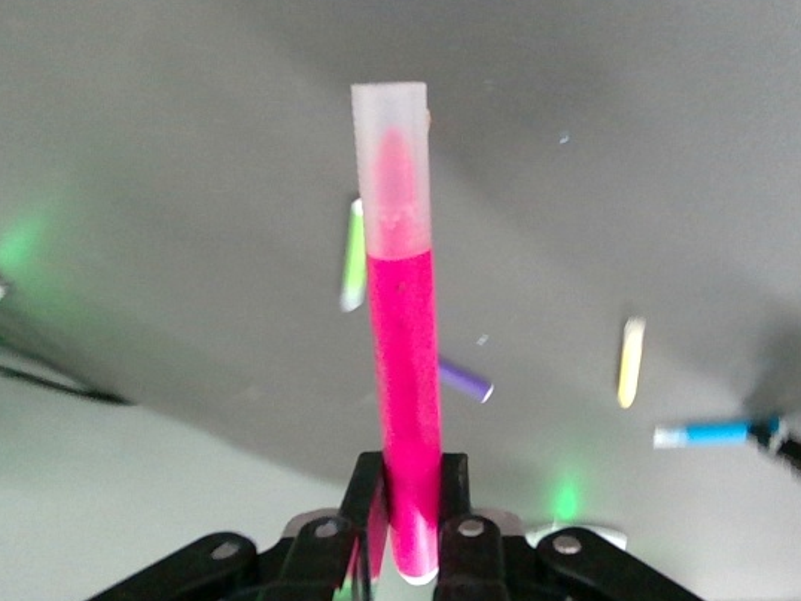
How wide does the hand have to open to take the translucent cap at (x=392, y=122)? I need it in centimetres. Approximately 1.5 cm
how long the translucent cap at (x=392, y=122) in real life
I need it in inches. Approximately 1.4 in
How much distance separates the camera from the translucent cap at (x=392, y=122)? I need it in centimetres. Approximately 11.7 cm
